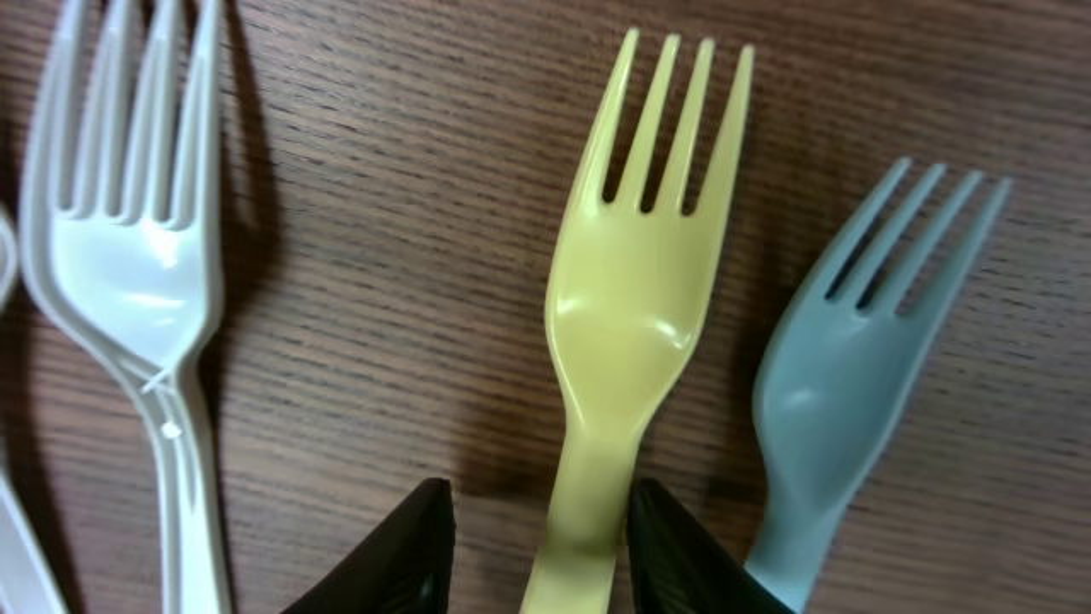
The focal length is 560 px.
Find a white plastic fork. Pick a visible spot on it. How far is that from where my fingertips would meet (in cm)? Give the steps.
Where the fingertips would meet: at (541, 504), depth ≈ 9.5 cm
White plastic fork: at (120, 232), depth ≈ 8.4 cm
Ahead = object depth − fingertip depth = 8.4 − 9.5 = -1.1 cm
Right of the fingertips ≈ -6.4 cm
Down from the fingertips ≈ -4.5 cm
Total distance = √(ahead² + right² + down²) = √((-1.1)² + (-6.4)² + (-4.5)²) = 7.9 cm
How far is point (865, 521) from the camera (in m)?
0.10
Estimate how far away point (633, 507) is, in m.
0.09
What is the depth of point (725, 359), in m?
0.10
